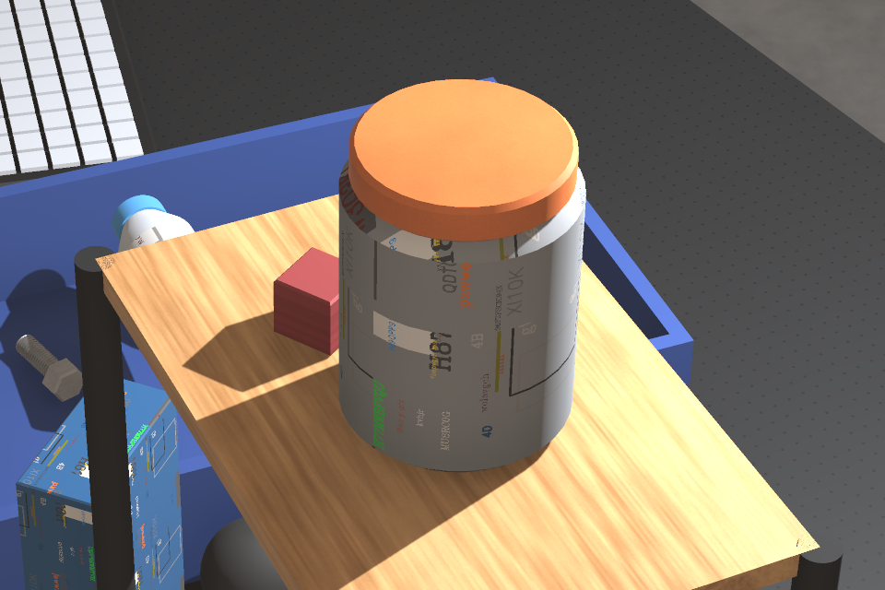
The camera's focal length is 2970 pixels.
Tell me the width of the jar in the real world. About 8.6 centimetres
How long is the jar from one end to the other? About 14.2 centimetres
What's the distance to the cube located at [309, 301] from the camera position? About 112.5 centimetres
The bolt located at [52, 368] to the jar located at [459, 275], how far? About 62.1 centimetres
